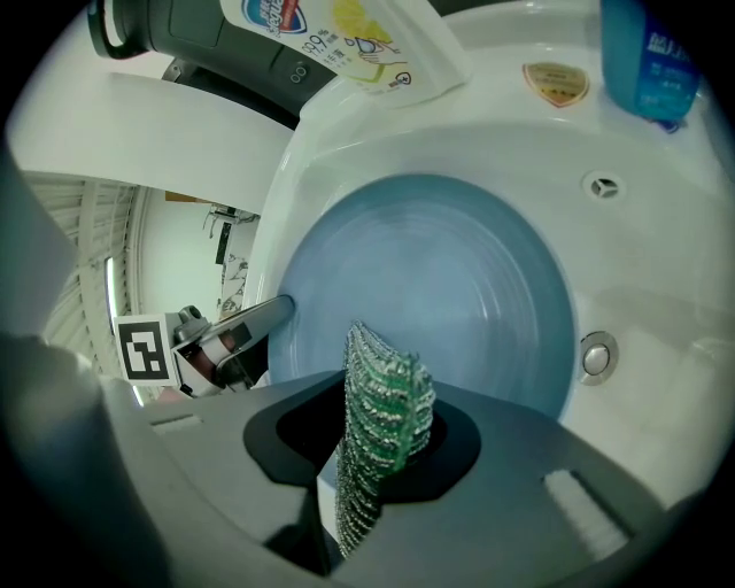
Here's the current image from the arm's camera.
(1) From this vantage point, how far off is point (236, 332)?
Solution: ~141 millimeters
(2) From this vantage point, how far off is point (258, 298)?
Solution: ~242 millimeters
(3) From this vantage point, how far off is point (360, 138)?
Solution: ~127 millimeters
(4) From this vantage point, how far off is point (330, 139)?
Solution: ~159 millimeters
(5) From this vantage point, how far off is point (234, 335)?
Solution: ~140 millimeters
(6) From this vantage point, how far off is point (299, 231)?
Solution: ~225 millimeters
